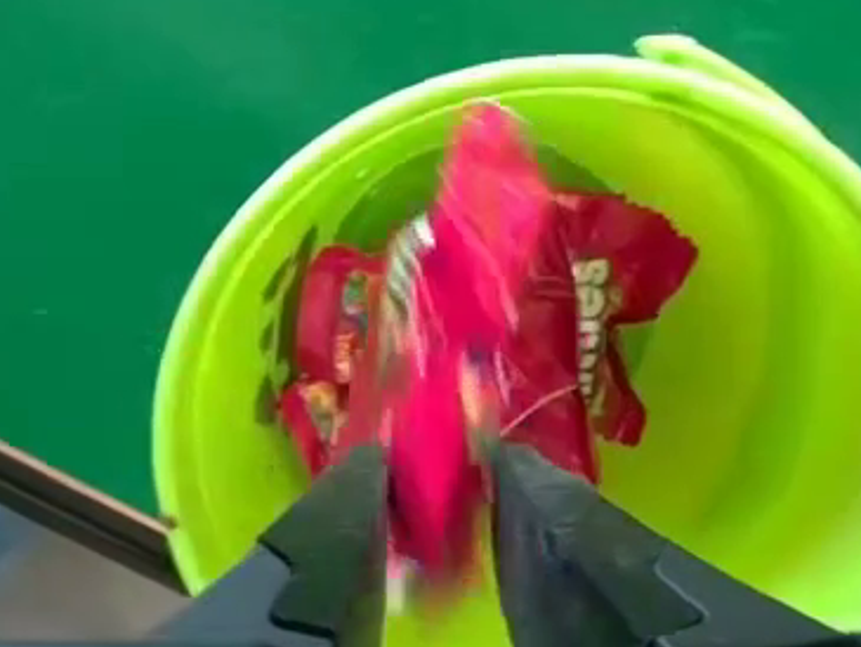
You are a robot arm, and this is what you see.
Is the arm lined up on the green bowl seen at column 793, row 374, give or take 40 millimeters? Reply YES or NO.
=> NO
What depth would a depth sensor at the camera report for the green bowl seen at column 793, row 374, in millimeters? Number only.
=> 173
